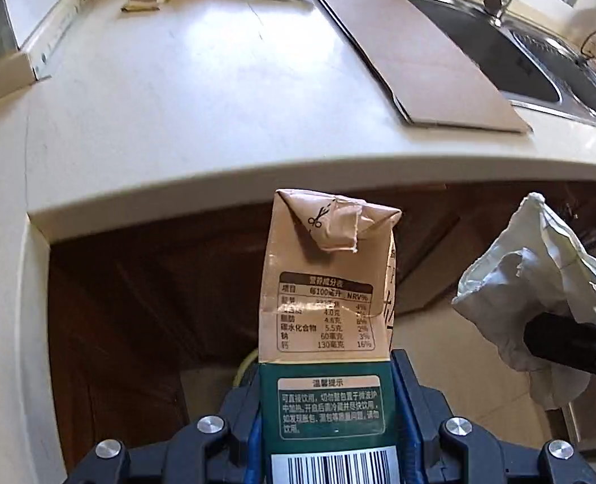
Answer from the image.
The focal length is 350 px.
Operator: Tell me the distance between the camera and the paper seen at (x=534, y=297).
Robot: 10.6 cm.
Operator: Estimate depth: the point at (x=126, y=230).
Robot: 26.0 cm.
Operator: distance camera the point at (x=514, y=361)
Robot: 12.5 cm.
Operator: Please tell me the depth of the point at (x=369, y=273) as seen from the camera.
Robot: 10.1 cm.
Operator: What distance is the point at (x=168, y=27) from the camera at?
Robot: 31.9 cm.
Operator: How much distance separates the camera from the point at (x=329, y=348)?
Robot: 9.2 cm.
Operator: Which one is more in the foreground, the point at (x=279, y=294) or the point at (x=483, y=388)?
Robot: The point at (x=279, y=294).
